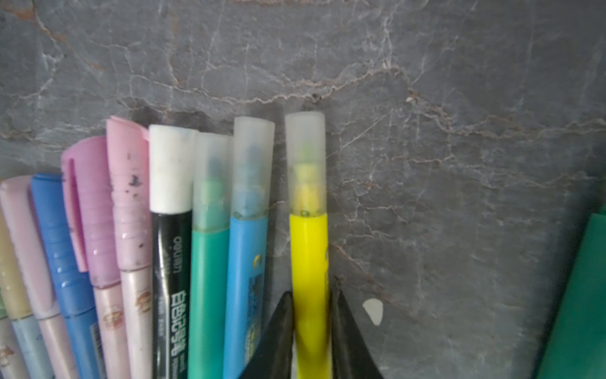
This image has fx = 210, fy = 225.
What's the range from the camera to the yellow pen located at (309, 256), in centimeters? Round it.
8 cm
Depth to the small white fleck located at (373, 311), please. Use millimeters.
97 mm
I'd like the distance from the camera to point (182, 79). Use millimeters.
90 mm
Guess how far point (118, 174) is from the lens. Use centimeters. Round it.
8 cm
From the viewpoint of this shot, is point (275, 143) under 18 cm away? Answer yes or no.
yes
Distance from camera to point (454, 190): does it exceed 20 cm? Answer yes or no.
no
